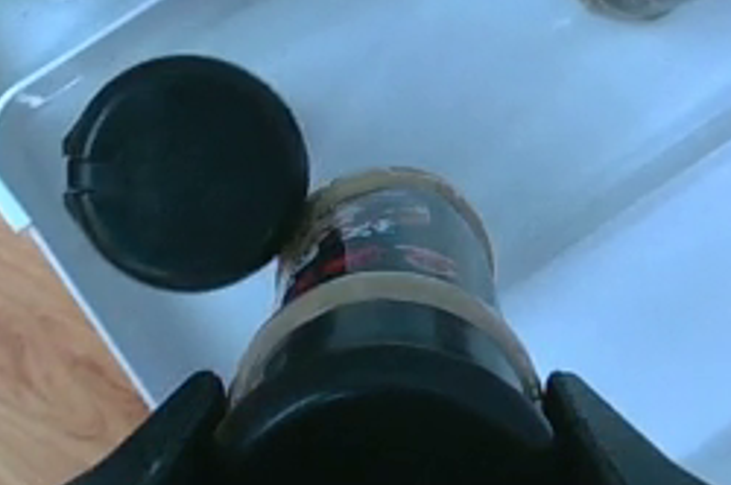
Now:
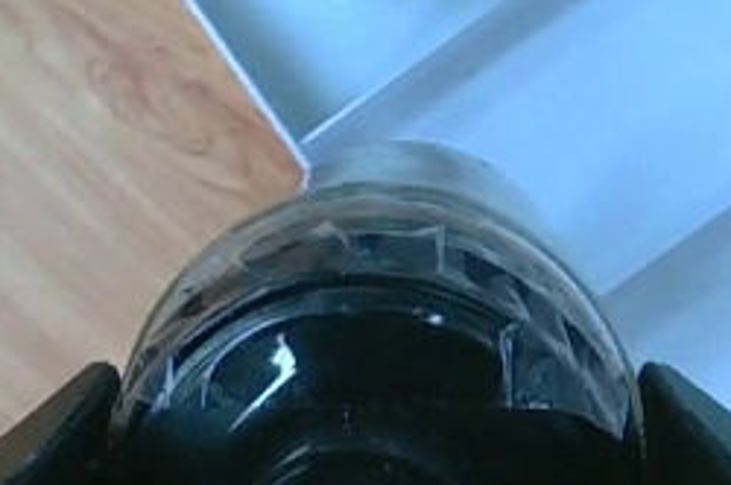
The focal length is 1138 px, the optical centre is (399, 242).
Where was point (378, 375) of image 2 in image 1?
moved
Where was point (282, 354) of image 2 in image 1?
moved
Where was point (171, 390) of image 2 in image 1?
moved
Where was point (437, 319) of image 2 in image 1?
moved
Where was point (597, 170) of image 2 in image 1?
hidden
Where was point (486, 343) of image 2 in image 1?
moved
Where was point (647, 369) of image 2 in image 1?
on the gripper
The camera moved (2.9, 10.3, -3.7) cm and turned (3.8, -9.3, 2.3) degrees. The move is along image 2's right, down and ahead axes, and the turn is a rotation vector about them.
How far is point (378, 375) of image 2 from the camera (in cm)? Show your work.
In image 1: it moved, so can't triangulate
Depth ≈ 11.0 cm
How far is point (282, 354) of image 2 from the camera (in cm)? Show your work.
In image 1: it moved, so can't triangulate
Depth ≈ 11.2 cm
